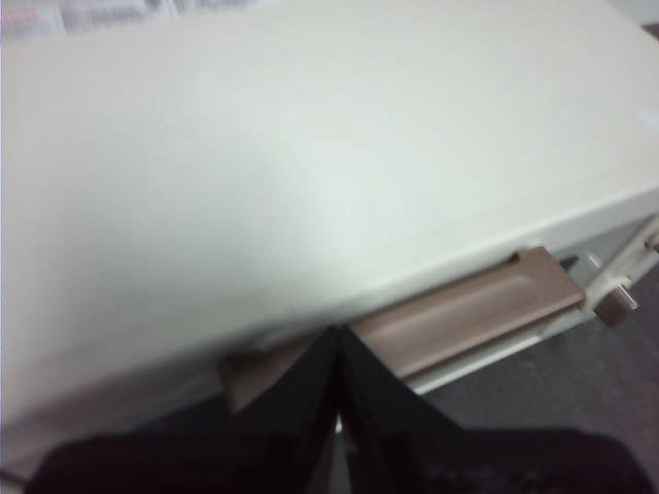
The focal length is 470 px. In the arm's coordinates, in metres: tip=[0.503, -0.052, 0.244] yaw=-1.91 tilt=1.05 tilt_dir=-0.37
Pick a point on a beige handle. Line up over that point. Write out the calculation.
Beige handle: at (463, 320)
Where the gripper would land: (337, 392)
Error right in the picture ~ 0.046 m
Error up in the picture ~ 0.031 m
Picture right, in the arm's axes = (cos(yaw), sin(yaw)) = (cos(-1.91), sin(-1.91)) = (-0.333, -0.943)
Picture up, in the arm's axes = (-sin(yaw), cos(yaw)) = (0.943, -0.333)
Move = error right * picture right + error up * picture up = 0.046 * (-0.333, -0.943) + 0.031 * (0.943, -0.333) = (0.014, -0.054) m
New position = tip + move = (0.503, -0.052) + (0.014, -0.054) = (0.517, -0.106) m
Length of the move = sqrt(0.014**2 + (-0.054)**2) = 0.056 m
Lined up before the move (within 0.02 m)? 0.056 >= 0.02, so no
